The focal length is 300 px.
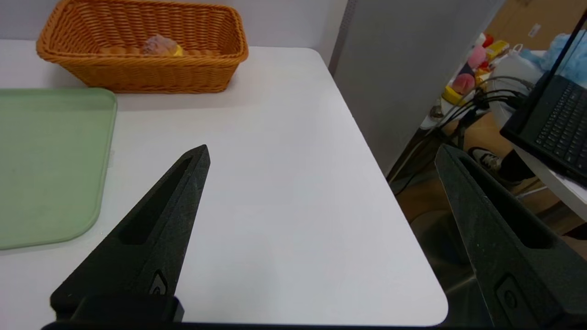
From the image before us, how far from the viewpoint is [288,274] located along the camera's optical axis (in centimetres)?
35.3

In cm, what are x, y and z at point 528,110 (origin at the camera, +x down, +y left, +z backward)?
(-11.5, -47.5, -60.2)

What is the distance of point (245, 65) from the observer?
60.5cm

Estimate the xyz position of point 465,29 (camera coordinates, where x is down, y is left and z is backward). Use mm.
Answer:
(-367, -452, -787)

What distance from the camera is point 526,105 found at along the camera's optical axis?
0.613 meters

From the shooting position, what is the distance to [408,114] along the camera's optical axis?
39.64 inches

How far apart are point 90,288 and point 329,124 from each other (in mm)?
496

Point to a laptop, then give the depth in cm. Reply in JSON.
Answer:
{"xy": [561, 123], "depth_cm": 60.3}

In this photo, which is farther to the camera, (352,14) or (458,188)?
(352,14)

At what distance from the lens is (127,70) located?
1.460 feet

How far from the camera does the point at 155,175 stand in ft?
1.334

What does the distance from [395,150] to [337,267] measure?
876mm

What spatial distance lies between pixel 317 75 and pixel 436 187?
1.168 metres

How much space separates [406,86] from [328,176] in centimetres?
59.4

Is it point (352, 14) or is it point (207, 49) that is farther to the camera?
point (352, 14)

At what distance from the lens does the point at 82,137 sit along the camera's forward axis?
42.1cm

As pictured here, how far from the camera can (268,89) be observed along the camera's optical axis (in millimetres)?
567

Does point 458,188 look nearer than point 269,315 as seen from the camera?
Yes
